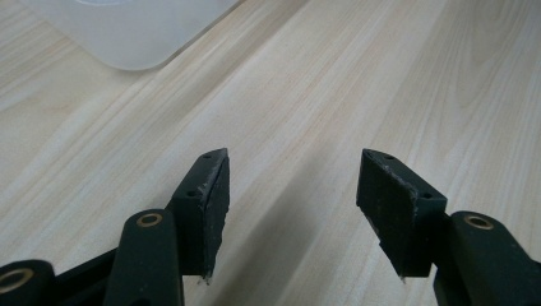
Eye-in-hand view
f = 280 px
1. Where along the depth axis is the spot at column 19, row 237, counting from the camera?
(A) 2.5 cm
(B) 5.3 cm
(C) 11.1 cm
(C)
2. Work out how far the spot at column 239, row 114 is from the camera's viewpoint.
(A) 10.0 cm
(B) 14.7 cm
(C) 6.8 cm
(B)
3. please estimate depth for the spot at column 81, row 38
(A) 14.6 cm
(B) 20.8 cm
(A)
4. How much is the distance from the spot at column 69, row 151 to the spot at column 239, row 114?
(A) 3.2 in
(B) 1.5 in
(A)
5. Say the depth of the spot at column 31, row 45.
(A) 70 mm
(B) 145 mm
(B)
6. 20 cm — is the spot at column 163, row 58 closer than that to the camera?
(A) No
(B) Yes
(B)
